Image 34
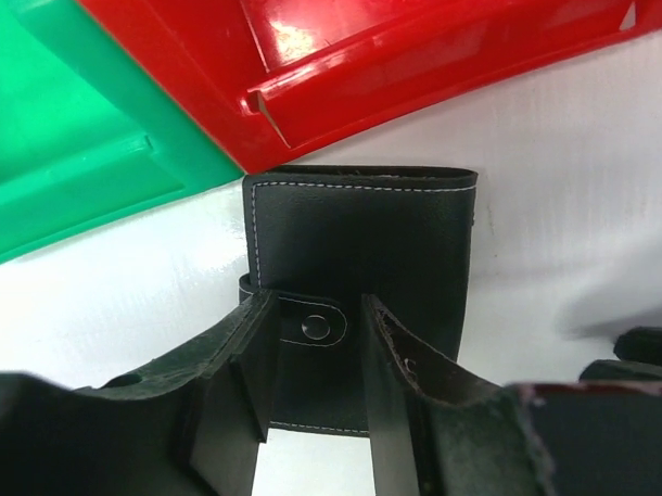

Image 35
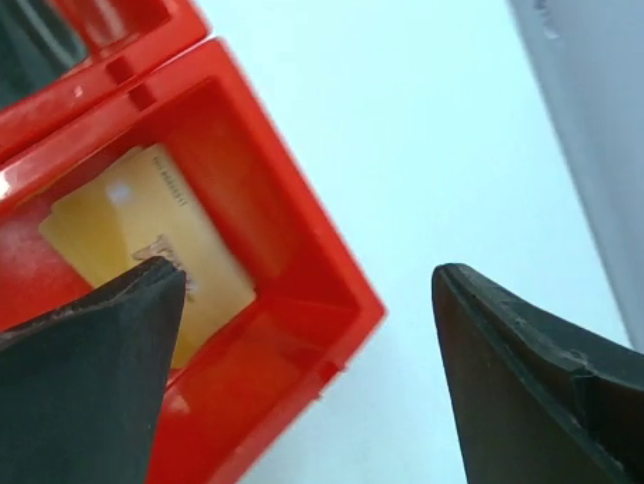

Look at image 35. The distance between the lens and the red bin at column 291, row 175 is 18.7 cm.
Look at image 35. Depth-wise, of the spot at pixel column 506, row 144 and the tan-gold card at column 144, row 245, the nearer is the tan-gold card at column 144, row 245.
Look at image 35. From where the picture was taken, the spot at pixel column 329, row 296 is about 21.4 cm away.
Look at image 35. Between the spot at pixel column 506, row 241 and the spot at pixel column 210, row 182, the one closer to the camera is the spot at pixel column 210, row 182.
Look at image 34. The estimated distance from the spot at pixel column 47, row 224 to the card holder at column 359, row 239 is 10.1 cm.
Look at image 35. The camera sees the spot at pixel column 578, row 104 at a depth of 42.2 cm.
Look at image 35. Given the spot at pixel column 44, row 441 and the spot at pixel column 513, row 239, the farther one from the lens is the spot at pixel column 513, row 239.
